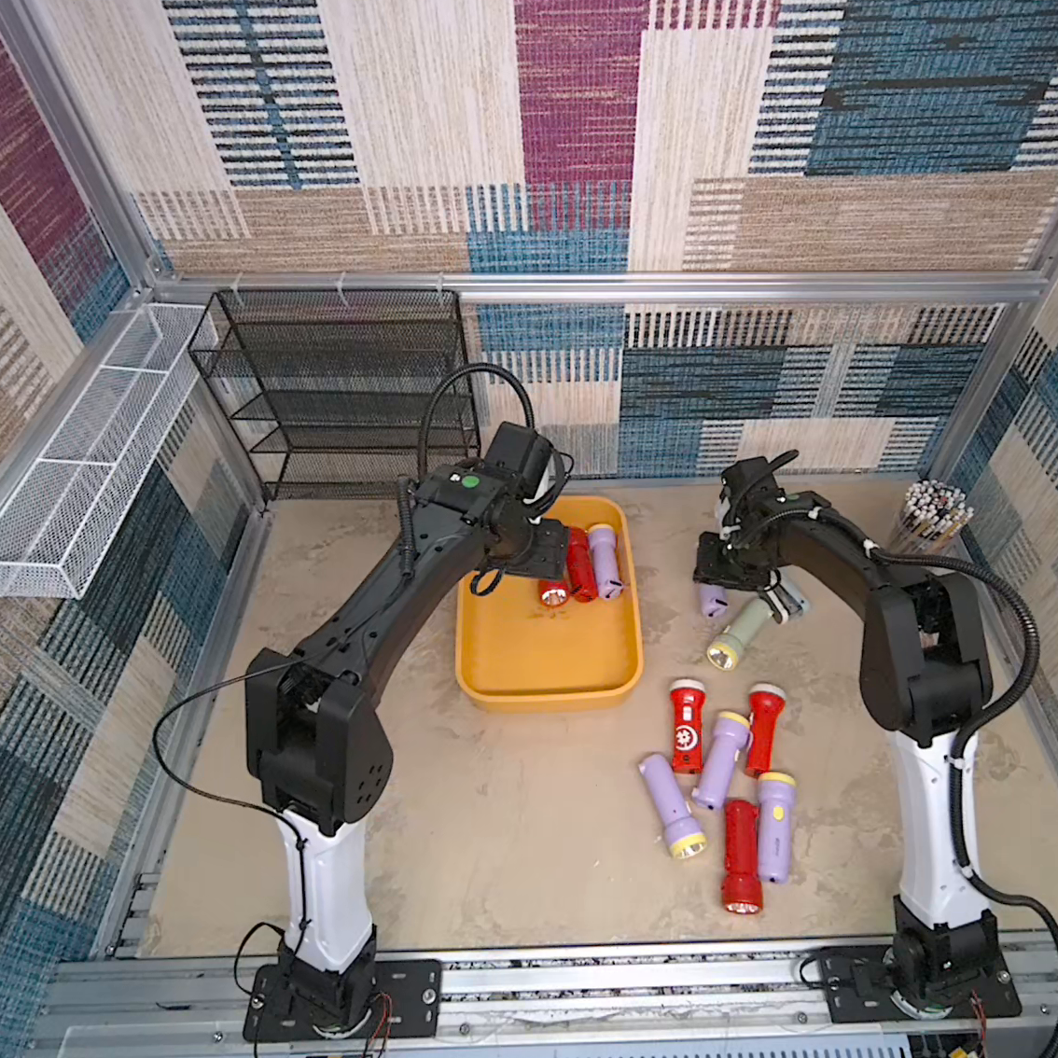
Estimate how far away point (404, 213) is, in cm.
89.1
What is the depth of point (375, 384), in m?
1.11
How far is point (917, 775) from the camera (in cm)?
62.9
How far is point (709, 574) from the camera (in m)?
0.95
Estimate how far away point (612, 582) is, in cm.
104.9
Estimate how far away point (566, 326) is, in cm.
103.7
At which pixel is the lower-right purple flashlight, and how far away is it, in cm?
(777, 791), 84.4 cm
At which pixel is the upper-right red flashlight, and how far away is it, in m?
(764, 703), 0.926 m
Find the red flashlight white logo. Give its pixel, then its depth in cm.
(687, 698), 93.4 cm
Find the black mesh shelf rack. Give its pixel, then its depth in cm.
(335, 391), 111.4 cm
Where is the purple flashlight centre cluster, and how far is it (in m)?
(730, 736), 0.898 m
